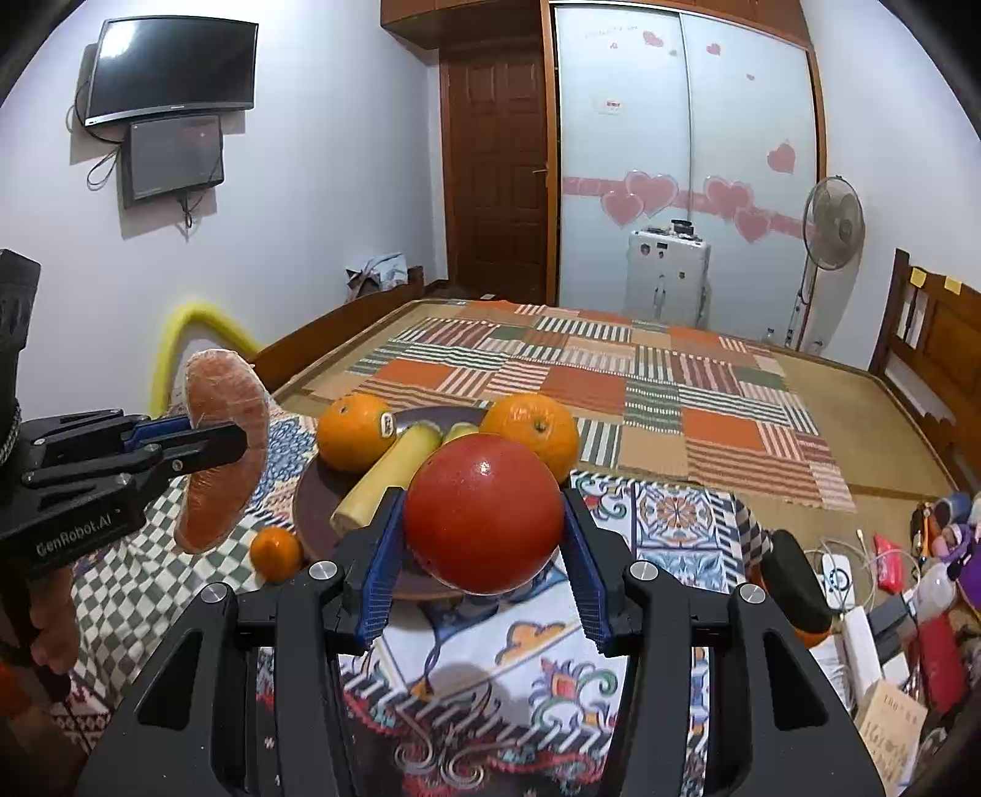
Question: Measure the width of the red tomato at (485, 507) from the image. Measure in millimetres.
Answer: 44 millimetres

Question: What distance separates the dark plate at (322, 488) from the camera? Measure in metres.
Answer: 0.260 metres

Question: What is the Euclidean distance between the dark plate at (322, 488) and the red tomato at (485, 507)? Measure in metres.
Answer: 0.209 metres

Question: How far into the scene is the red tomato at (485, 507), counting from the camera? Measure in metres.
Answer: 0.092 metres

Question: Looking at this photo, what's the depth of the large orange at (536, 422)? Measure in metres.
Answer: 0.228 metres

